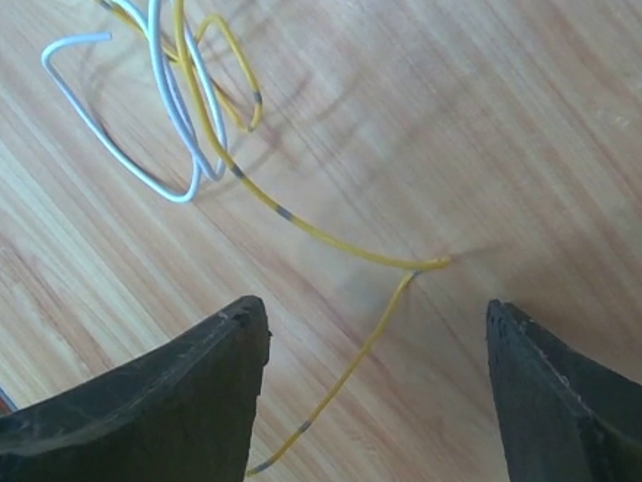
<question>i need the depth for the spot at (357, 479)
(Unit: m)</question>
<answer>Approx. 0.191 m.</answer>
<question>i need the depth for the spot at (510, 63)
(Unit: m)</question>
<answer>Approx. 0.126 m.</answer>
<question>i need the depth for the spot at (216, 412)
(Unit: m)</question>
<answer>Approx. 0.114 m.</answer>
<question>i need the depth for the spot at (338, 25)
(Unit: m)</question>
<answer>Approx. 0.144 m.</answer>
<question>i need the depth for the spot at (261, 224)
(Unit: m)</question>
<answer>Approx. 0.176 m.</answer>
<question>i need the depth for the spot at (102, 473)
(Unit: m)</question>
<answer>Approx. 0.075 m.</answer>
